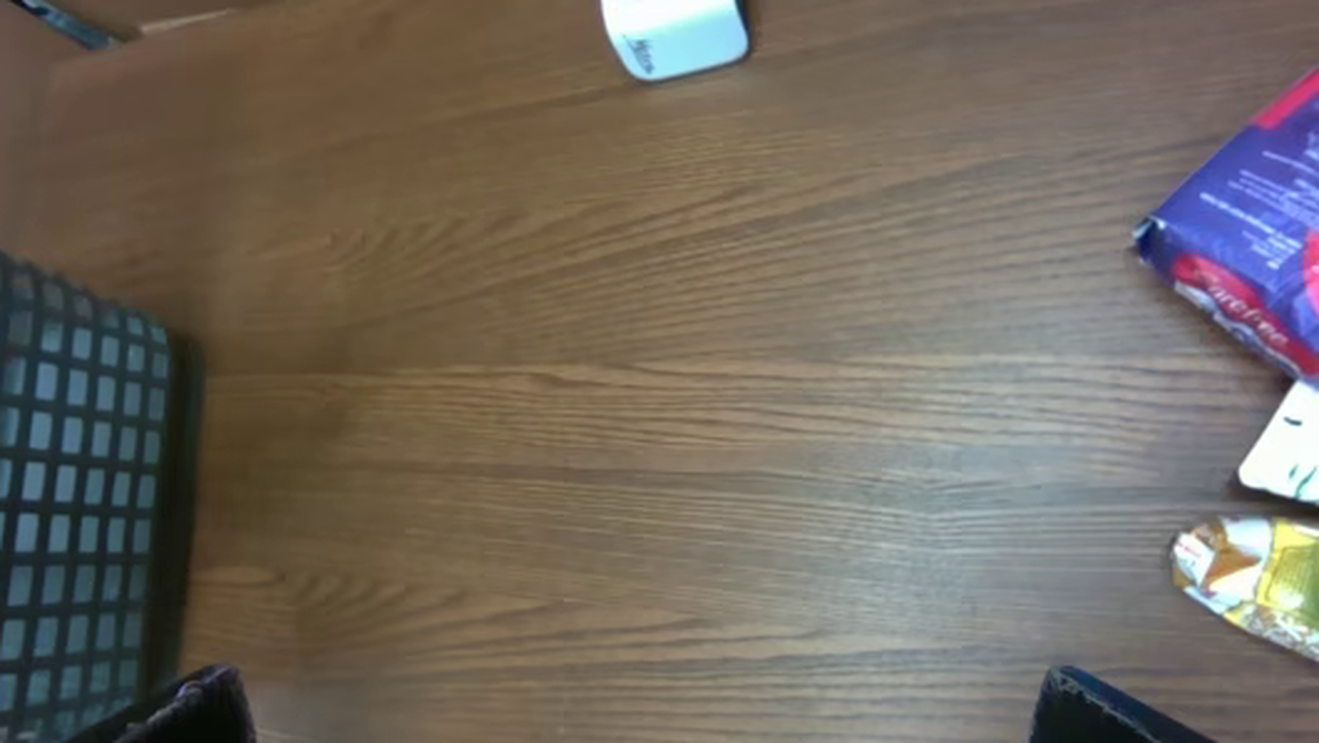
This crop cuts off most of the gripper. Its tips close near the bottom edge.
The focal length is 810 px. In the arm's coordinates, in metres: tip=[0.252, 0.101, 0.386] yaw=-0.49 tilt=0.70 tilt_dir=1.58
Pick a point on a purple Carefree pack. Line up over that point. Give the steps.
Purple Carefree pack: pixel (1292, 239)
Going straight down, the gripper lands at: (906, 589)
Gap right in the image ~ 0.180 m
Gap up in the image ~ 0.158 m
Image right, in the arm's axes = (cos(yaw), sin(yaw)) = (cos(-0.49), sin(-0.49)) = (0.882, -0.471)
Image up, in the arm's axes = (-sin(yaw), cos(yaw)) = (0.471, 0.882)
Move = gap right * image right + gap up * image up = 0.180 * (0.882, -0.471) + 0.158 * (0.471, 0.882) = (0.233, 0.055) m
Target = tip + move = (0.252, 0.101) + (0.233, 0.055) = (0.485, 0.156) m
Length of the move = sqrt(0.233**2 + 0.055**2) = 0.239 m
Lined up before the move (within 0.02 m)? 0.239 >= 0.02, so no
